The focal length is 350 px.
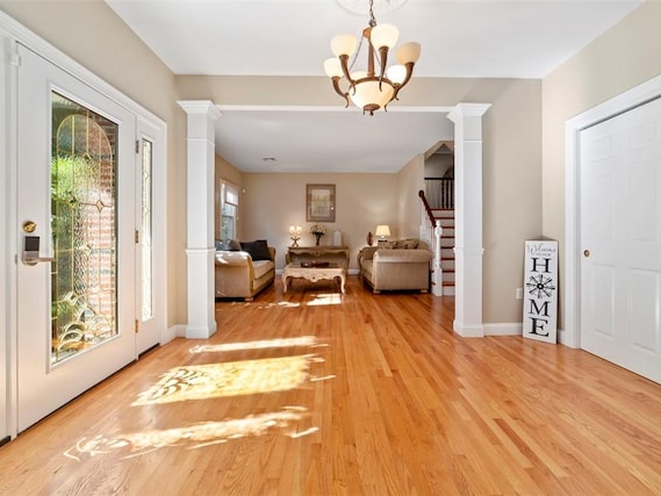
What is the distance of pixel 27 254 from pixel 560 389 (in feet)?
10.2

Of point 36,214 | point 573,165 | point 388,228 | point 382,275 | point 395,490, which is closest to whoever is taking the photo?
point 395,490

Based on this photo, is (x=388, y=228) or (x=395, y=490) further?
(x=388, y=228)

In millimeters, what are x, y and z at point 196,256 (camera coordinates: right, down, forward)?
(-1291, 79, 3404)

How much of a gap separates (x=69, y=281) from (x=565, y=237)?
384 centimetres

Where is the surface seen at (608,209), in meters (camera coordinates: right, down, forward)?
(2.20, -0.30, 2.73)

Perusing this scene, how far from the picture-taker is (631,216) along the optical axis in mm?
2514

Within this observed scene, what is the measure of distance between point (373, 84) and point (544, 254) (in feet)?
7.66

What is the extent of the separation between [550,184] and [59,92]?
3.89 metres

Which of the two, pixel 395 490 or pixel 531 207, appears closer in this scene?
pixel 395 490

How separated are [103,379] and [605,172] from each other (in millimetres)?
4017

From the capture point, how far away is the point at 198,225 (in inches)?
134

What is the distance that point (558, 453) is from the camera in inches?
60.1

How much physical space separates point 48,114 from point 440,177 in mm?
8146

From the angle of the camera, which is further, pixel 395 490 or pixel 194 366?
pixel 194 366

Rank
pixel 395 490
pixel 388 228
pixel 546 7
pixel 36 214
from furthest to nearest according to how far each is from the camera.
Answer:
pixel 388 228 → pixel 546 7 → pixel 36 214 → pixel 395 490

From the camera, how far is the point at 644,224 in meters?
2.41

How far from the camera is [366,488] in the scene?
51.9 inches

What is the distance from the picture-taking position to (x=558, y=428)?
1731mm

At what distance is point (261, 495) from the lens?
1290 millimetres

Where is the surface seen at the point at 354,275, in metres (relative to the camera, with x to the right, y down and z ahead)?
(0.62, 0.70, 8.82)

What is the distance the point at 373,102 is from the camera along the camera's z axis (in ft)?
7.59

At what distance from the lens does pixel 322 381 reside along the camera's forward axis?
2.34m
